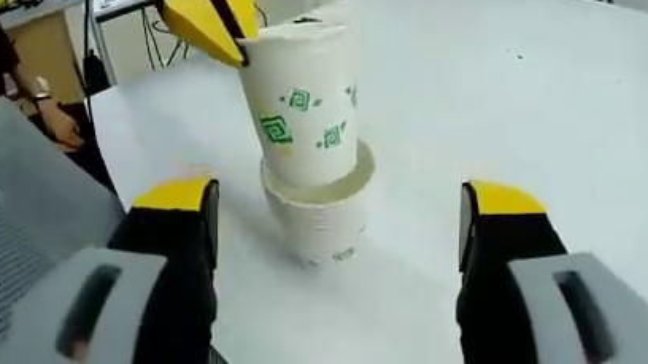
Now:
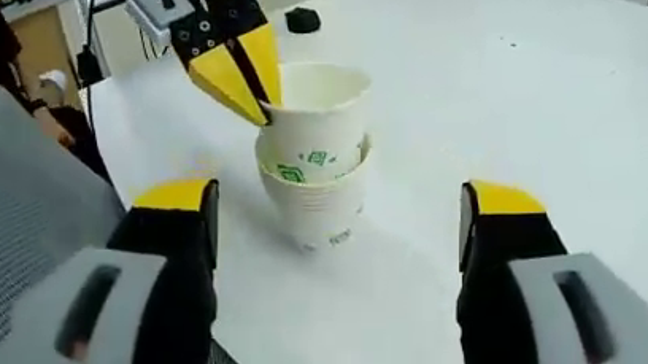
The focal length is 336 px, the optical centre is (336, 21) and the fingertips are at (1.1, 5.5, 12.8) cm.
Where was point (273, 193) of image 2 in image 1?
[278, 212]
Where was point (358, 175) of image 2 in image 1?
[362, 196]
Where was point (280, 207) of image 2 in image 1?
[284, 226]
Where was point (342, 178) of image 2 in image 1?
[346, 200]
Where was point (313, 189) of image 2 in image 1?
[317, 209]
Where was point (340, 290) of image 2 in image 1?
[342, 304]
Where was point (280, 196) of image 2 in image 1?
[284, 215]
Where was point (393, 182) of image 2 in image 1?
[396, 198]
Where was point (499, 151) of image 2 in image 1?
[502, 161]
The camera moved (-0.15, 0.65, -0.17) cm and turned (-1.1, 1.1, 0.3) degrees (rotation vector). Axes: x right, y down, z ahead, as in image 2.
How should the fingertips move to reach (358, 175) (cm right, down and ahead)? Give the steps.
Same point in image 1: (362, 196)
Lens distortion: large, but it has little effect on this depth
With the camera's turn undone = (362, 196) rotated by (1.1, -1.1, -0.3) degrees = (356, 188)
Parallax in y = 188 - 175 = 13 px
Pixels from centre = 188 - 21 = 167 px
Depth = (focal length * move down - pixels from centre * move ahead) / parallax = (336 * 0.65 - 167 * (-0.17)) / 13 = (218.4 - (-28.39)) / 13 = 246.79 / 13 = 19.0 cm
Right of the camera: about 1.3 cm
Down from the camera: about 9.4 cm
Offset = (right, down, depth) - fingertips = (1.3, 9.4, 19.0) - (1.1, 5.5, 12.8) = (0.2, 3.9, 6.2) cm
Would the fingertips close on that exact spot? no
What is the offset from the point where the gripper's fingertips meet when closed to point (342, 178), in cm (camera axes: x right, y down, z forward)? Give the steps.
Same point in image 1: (346, 200)
Lens distortion: too large to triangulate
Depth by eye: about 17.7 cm
Right of the camera: about 0.3 cm
Down from the camera: about 9.0 cm
Offset = (right, down, depth) - fingertips = (0.3, 9.0, 17.7) - (1.1, 5.5, 12.8) = (-0.8, 3.5, 4.9) cm
Would the fingertips close on that exact spot? no
